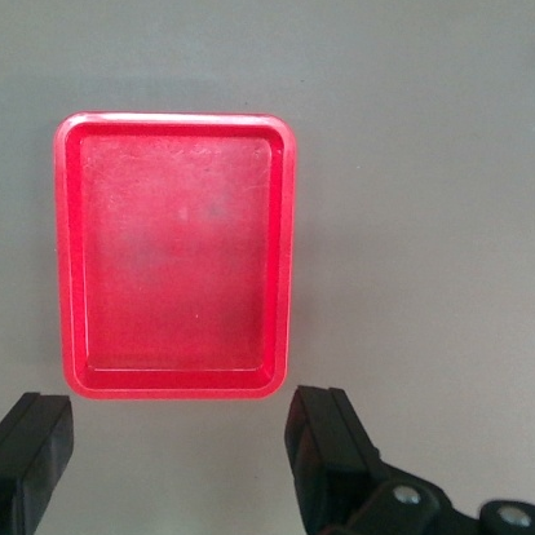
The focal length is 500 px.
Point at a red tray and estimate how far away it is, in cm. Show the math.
Location: (176, 202)
Edge pixels: (175, 114), (175, 397)
Size in the image = 397 - 114 = 283 px
Real size ≈ 32.7 cm
Depth = focal length * real size / size in the image = 500 * 32.7 / 283 = 57.8 cm
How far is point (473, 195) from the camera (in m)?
0.594
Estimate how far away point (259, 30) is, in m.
0.554
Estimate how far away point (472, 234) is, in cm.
60.3
